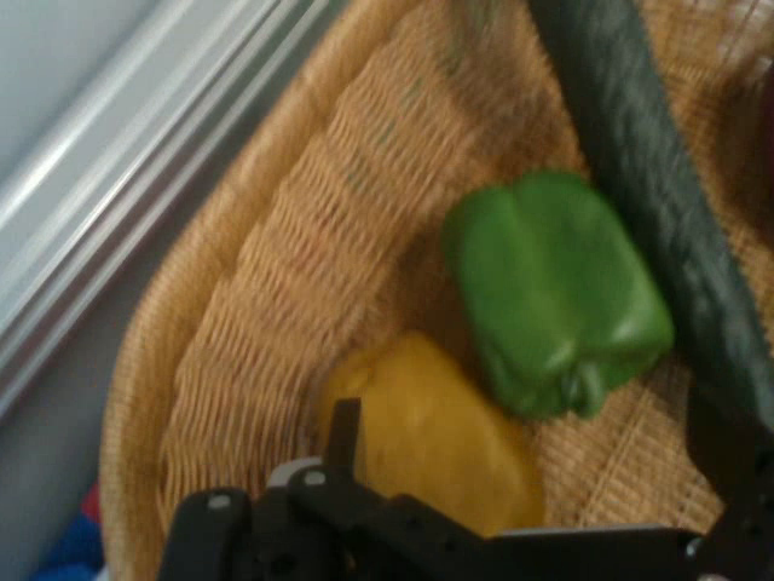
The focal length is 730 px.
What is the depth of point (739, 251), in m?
0.295
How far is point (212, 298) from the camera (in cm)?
25.9
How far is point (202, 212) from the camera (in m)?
0.247
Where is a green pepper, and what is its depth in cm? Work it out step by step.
Pixel: (569, 314)
Endpoints: (520, 181), (599, 408)
Size in pixels = sqrt((599 - 520)^2 + (408 - 181)^2) = 240 px
True size ≈ 8.0 cm
Depth = focal length * true size / size in pixels = 730 * 8.0 / 240 = 24.3 cm
